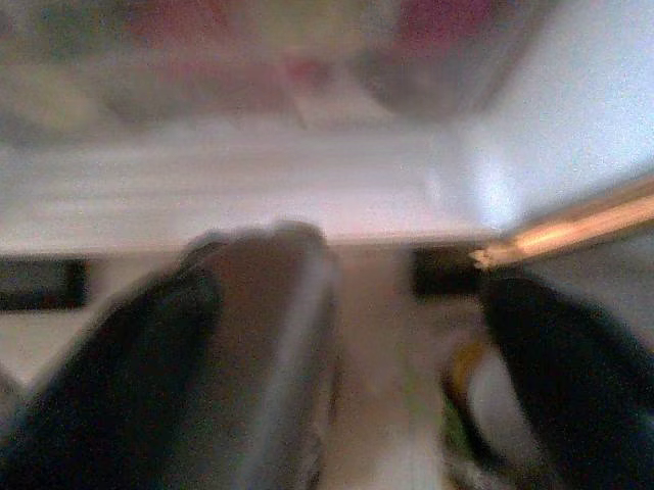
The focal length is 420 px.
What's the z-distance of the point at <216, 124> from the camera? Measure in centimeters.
Approximately 42.4 centimeters
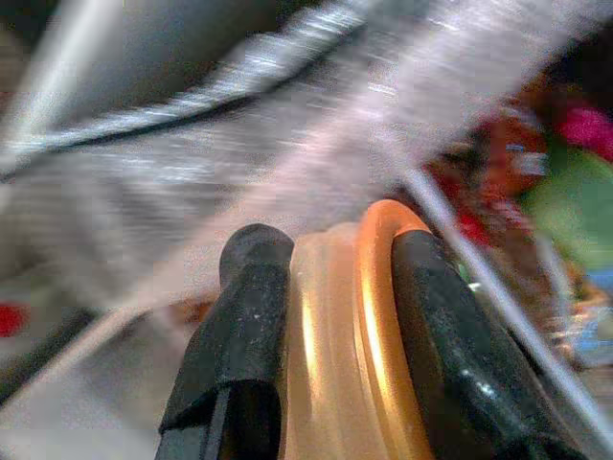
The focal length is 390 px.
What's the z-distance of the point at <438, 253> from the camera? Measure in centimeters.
Approximately 7.8 centimeters
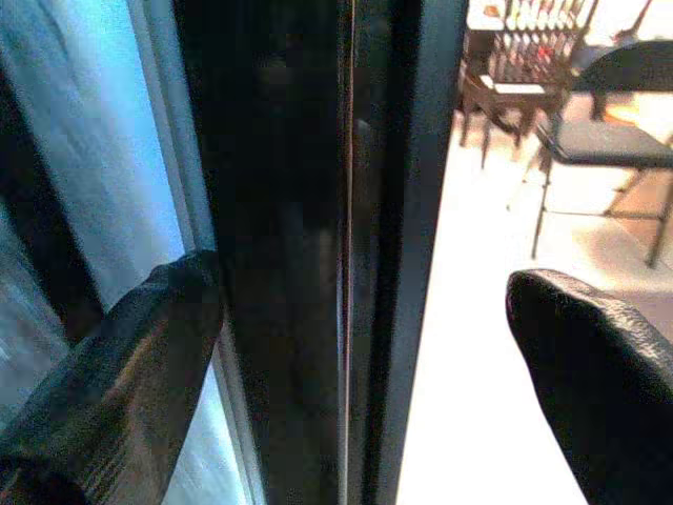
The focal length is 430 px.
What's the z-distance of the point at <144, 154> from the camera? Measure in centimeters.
Approximately 9.4 centimeters
